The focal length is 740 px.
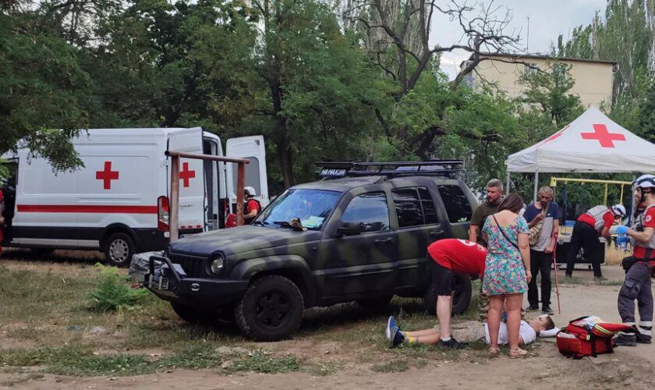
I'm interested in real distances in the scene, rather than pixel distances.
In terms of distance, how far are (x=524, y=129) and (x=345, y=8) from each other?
27.4ft

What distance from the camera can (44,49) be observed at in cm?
1090

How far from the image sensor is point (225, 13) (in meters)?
23.8

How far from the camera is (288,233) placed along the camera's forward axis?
26.7 feet

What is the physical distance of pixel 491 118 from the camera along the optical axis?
22922mm

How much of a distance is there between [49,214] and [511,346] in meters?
9.97

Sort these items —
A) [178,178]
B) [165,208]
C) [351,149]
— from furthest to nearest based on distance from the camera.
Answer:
[351,149], [165,208], [178,178]

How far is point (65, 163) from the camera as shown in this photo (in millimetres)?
11719

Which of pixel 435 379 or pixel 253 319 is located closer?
pixel 435 379

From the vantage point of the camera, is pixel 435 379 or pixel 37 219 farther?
pixel 37 219

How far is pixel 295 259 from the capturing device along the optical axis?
7.87 m

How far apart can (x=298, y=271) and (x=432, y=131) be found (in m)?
16.4

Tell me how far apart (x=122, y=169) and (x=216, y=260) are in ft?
21.7

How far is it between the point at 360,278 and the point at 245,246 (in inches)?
58.9

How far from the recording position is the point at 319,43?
20188 millimetres

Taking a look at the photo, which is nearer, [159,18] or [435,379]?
[435,379]

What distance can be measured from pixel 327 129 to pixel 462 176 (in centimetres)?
1020

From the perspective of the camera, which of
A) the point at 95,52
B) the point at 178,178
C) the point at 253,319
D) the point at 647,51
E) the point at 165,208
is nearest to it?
the point at 253,319

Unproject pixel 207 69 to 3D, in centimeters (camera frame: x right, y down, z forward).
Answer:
(-363, -379, 2225)

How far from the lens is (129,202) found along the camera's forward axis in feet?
44.7

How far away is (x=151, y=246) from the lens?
1350 centimetres

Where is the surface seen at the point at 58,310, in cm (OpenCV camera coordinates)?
(-339, 146, 929)

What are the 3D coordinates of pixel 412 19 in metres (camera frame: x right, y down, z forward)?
(3.66, -7.54, 31.67)
